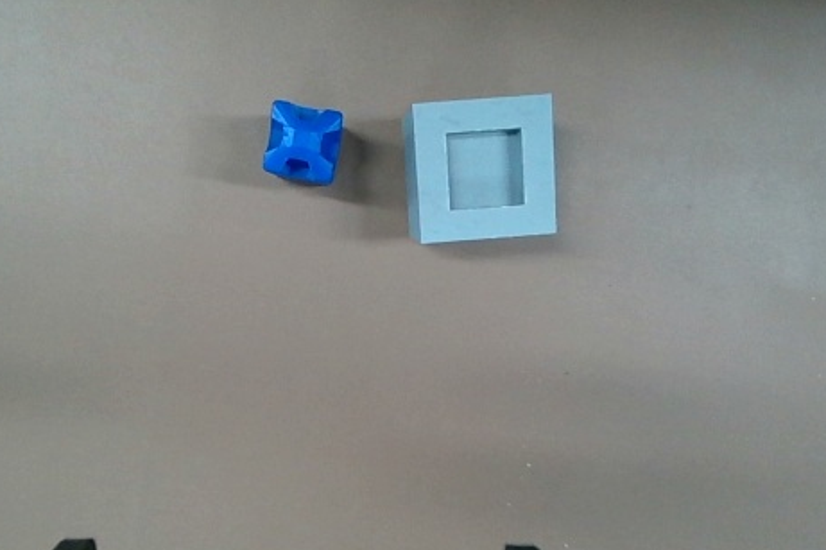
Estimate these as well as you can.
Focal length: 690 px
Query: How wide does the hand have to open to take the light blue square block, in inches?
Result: around 3.7 inches
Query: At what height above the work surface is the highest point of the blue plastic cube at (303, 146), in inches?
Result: around 3.4 inches
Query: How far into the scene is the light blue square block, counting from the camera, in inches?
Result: around 18.1 inches
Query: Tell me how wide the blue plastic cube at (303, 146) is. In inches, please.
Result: around 1.8 inches
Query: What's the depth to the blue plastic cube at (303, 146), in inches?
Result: around 17.1 inches
